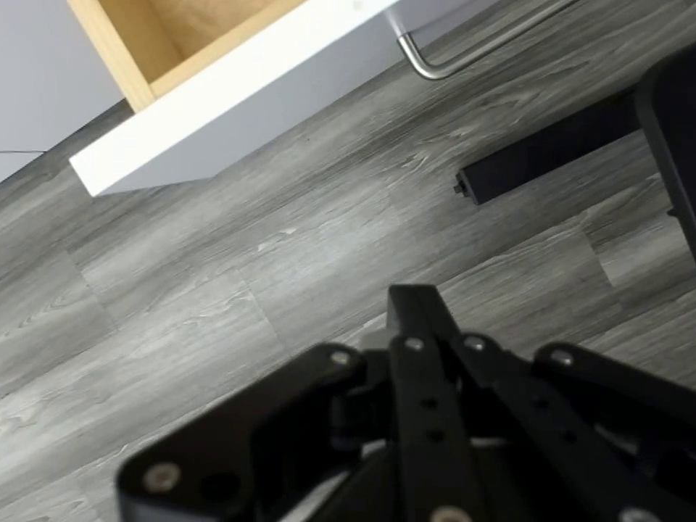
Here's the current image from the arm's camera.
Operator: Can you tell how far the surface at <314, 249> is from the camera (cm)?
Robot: Close to 96.5 centimeters.
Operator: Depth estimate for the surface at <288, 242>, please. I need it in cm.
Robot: Around 96.4 centimeters.
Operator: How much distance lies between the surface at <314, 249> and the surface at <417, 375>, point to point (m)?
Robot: Around 0.859 meters, point to point.
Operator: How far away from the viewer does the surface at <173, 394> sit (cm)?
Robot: About 103.9 centimeters.
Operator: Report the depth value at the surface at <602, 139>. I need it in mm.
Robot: Looks like 895 millimeters.
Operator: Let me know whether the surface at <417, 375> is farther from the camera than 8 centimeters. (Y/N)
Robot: Y
